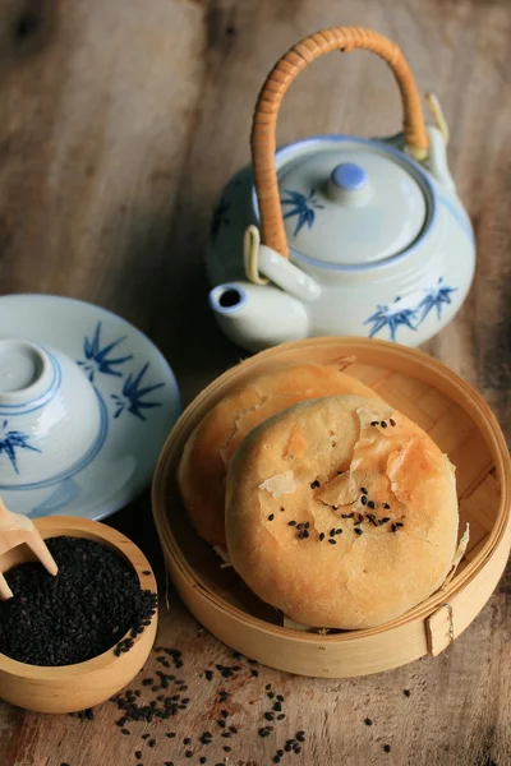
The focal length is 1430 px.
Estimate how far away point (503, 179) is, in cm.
88.7
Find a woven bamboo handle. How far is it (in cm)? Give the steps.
Position in the image: (281, 88)
Opposite edges: (256, 190), (386, 37)
Size in pixels = sqrt((386 - 256)**2 + (190 - 37)**2) = 201 px
True size ~ 9.9 cm
Depth = focal length * true size / size in pixels = 1430 * 9.9 / 201 = 70.4 cm
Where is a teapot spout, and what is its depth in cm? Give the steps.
Position in the image: (258, 314)
Opposite edges: (210, 301), (308, 328)
Size in pixels = sqrt((308 - 210)**2 + (328 - 301)**2) = 102 px
True size ~ 5.3 cm
Depth = focal length * true size / size in pixels = 1430 * 5.3 / 102 = 74.3 cm
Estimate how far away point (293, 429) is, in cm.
66.0
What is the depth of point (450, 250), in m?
0.755
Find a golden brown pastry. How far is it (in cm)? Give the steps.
Position in the image: (341, 513)
Opposite edges: (231, 462), (451, 562)
Size in pixels = sqrt((451 - 231)**2 + (562 - 462)**2) = 242 px
True size ~ 10.9 cm
Depth = focal length * true size / size in pixels = 1430 * 10.9 / 242 = 64.4 cm
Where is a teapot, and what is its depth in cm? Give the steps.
Position in the image: (341, 224)
Opposite edges: (298, 338), (397, 50)
Size in pixels = sqrt((397 - 298)**2 + (338 - 50)**2) = 305 px
True size ~ 15.8 cm
Depth = focal length * true size / size in pixels = 1430 * 15.8 / 305 = 74.1 cm
